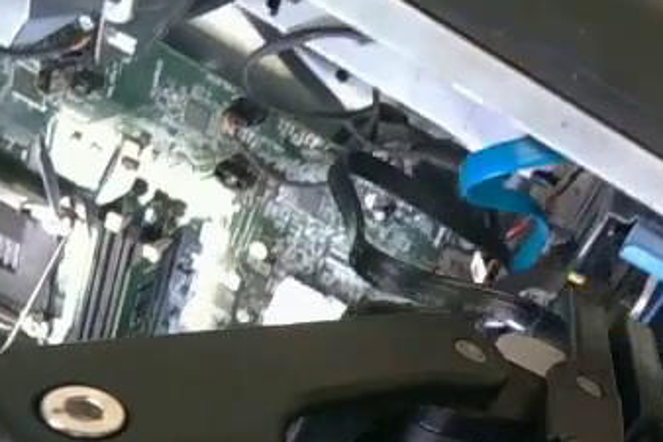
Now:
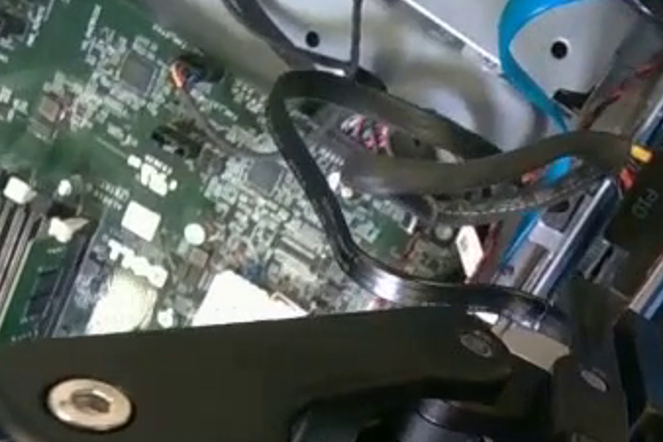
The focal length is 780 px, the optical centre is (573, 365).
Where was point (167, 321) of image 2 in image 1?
[244, 318]
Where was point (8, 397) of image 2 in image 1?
on the gripper
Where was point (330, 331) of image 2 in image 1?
on the gripper
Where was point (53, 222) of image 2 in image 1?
[145, 247]
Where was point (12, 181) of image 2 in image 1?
[109, 215]
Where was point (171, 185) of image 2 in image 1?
[235, 208]
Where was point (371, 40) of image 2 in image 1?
hidden
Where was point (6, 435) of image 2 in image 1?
on the gripper
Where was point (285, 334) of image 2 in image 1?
on the gripper
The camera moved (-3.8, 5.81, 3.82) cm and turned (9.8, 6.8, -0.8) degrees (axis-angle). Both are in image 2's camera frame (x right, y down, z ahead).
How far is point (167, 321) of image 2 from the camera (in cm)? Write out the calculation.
Same point in image 1: (244, 318)
Lens distortion: small
Without the rotation = (244, 318) rotated by (-9.8, -6.8, 0.8) degrees = (127, 448)
Shift in y = 448 − 321 = 127 px
Pixels from centre = 448 − 365 = 83 px
Depth = (focal length × move down − pixels from centre × move ahead) / shift = (780 × 5.81 − 83 × 3.82) / 127 = (4531.8 − 317.06) / 127 = 4214.74 / 127 = 33.2 cm
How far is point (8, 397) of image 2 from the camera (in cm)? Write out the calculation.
Same point in image 1: it moves with the camera, so can't triangulate
Estimated depth ≈ 6.7 cm
